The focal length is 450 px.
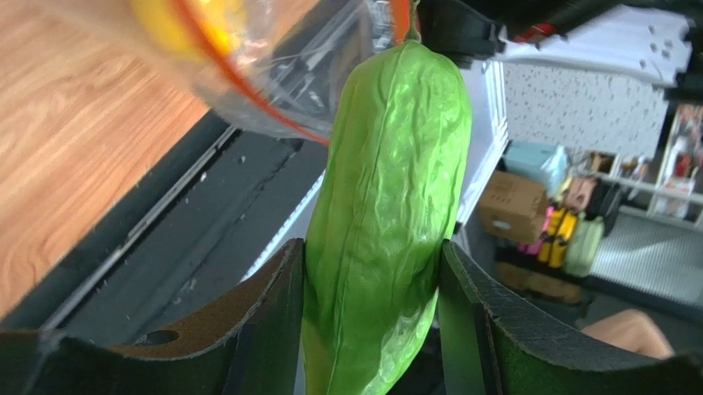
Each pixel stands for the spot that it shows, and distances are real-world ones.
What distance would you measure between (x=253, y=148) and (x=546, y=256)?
163.77 inches

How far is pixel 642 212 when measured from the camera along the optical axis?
395.7cm

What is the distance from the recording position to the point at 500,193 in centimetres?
341.6

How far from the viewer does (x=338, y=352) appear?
0.436ft

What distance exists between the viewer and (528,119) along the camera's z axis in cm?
286.2

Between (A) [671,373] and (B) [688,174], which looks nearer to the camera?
(A) [671,373]

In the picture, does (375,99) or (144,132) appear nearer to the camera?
(375,99)

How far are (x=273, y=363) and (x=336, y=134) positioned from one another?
0.073 metres

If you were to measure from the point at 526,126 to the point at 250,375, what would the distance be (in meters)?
3.102

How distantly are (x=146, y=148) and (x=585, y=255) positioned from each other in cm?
424.6

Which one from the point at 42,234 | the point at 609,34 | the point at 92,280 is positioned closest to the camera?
the point at 42,234

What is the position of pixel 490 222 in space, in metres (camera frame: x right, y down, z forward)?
(1.123, 0.199, 3.609)

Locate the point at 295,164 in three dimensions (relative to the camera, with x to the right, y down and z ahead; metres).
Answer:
(-0.059, -0.036, 0.488)

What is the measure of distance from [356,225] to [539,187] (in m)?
3.486

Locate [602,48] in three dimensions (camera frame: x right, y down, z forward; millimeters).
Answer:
(261, -155, 452)

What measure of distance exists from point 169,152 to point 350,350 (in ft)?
0.950

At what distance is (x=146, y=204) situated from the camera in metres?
0.368

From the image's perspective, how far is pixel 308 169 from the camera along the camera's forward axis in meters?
0.508

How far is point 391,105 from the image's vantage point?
0.442ft

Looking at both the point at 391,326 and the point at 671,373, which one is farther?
the point at 391,326

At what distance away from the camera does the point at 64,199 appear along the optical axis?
31.5 cm

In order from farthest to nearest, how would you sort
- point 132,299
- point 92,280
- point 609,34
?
point 609,34
point 132,299
point 92,280

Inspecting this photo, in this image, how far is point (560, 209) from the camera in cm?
405.1
